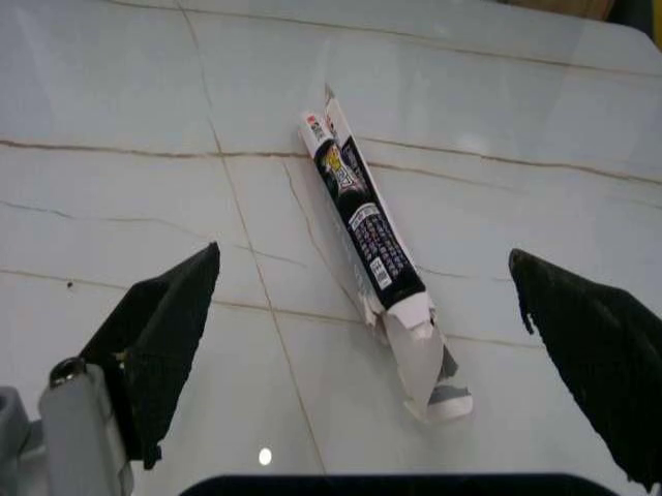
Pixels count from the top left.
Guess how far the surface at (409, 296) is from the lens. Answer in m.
0.154 m
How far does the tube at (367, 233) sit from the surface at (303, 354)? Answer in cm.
5.8 cm
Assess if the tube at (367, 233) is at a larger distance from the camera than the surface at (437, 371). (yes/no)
Yes
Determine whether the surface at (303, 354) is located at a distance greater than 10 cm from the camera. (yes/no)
Yes
